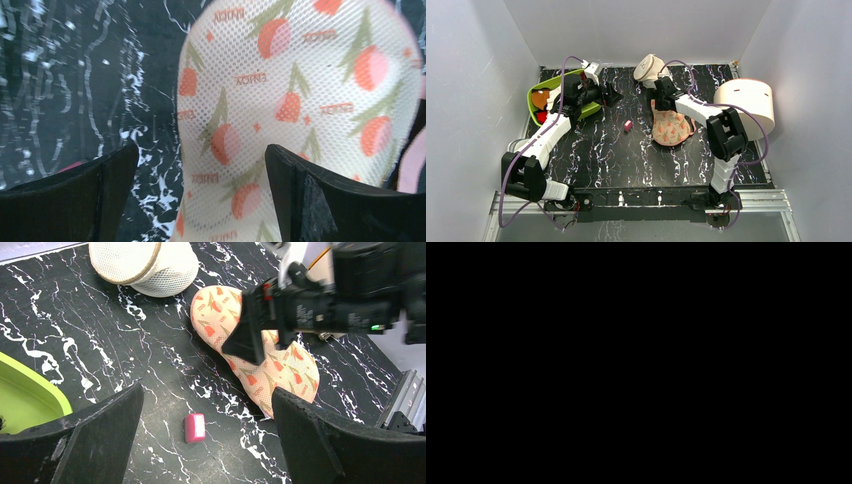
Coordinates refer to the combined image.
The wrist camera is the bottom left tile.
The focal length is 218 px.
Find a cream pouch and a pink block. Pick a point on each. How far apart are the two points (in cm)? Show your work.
Cream pouch: at (146, 262), depth ≈ 33.8 cm
Pink block: at (194, 427), depth ≈ 31.8 cm
Difference across the image ≈ 26.4 cm
Depth difference = 33.8 − 31.8 = 2.0 cm
Straight-line distance = √(difference across the image² + depth difference²) = √(26.4² + 2.0²) = 26.5 cm
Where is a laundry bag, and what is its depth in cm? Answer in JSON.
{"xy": [291, 369], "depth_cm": 40.8}
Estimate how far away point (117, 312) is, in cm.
39.9
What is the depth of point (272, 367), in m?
0.39
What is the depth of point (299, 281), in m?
0.26
